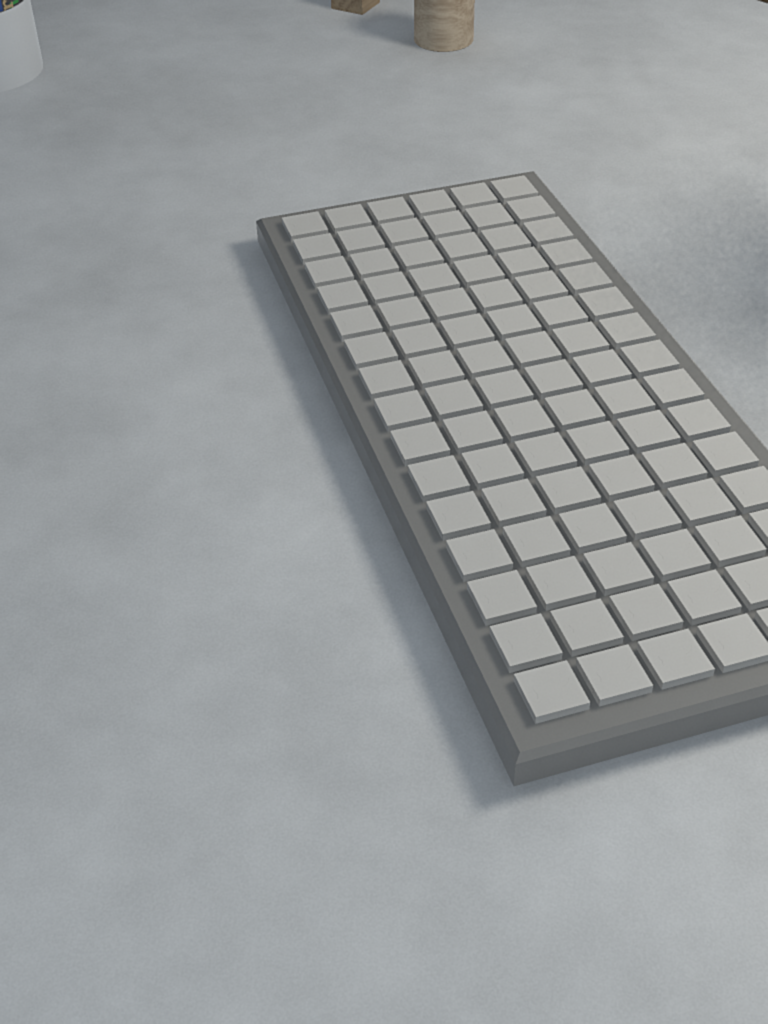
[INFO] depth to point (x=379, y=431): 447 mm.
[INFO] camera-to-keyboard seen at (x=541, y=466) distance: 427 mm.
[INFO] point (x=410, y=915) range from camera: 326 mm.
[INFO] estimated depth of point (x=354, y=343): 481 mm.
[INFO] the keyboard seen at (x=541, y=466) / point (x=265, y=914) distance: 174 mm.
